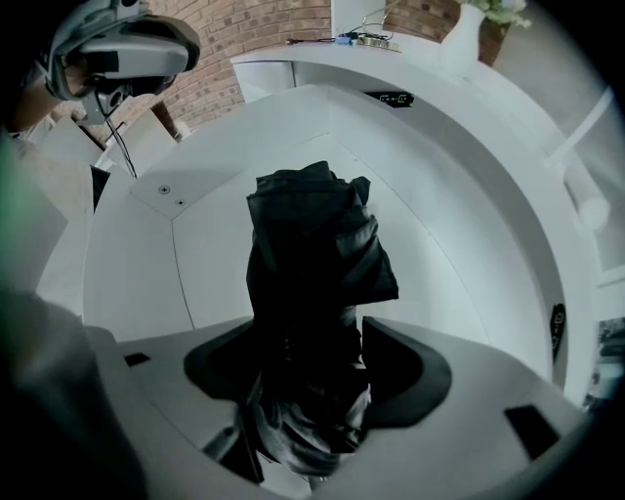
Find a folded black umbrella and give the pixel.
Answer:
[313,263]

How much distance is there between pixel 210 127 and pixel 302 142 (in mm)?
131

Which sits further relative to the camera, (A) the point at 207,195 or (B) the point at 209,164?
(A) the point at 207,195

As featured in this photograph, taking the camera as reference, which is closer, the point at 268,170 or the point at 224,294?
the point at 224,294

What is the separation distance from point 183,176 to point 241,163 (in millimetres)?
81

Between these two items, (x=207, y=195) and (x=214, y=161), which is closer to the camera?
(x=214, y=161)

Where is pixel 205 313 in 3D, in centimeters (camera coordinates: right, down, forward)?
(-11.9, 7.3, 13.4)

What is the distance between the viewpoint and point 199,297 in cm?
14.0

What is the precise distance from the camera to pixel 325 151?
7.57 inches

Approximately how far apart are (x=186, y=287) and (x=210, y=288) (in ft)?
0.133

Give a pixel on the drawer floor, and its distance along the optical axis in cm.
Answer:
[194, 244], 16.2 cm

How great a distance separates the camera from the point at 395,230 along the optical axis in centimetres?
14.8

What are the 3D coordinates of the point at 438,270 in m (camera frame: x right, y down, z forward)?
(0.136, 0.024, 0.130)

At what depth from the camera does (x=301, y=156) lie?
192mm

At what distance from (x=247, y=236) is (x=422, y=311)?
0.203 m

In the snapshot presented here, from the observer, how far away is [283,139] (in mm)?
181

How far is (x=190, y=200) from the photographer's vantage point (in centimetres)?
17.6

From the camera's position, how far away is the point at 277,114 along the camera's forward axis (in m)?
0.147

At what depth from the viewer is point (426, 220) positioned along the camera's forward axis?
14.2 cm
